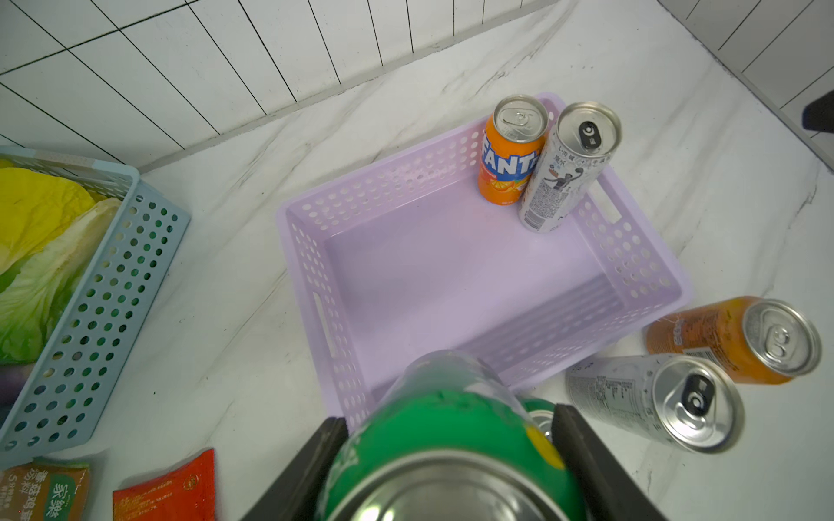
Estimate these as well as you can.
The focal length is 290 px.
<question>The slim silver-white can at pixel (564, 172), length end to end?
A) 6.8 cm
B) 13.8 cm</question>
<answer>B)</answer>
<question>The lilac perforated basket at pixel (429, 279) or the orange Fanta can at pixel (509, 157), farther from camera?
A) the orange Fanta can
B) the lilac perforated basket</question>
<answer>B)</answer>
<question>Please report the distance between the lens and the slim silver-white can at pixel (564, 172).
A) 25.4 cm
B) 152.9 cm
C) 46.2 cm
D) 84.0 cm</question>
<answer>A)</answer>
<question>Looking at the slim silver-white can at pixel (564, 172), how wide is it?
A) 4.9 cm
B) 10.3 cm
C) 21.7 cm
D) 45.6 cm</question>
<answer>A)</answer>
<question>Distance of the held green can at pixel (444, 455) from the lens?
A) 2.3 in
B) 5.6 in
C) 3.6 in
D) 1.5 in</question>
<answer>A)</answer>
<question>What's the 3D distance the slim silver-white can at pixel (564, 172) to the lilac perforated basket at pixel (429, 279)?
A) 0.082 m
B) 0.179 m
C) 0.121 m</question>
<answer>B)</answer>
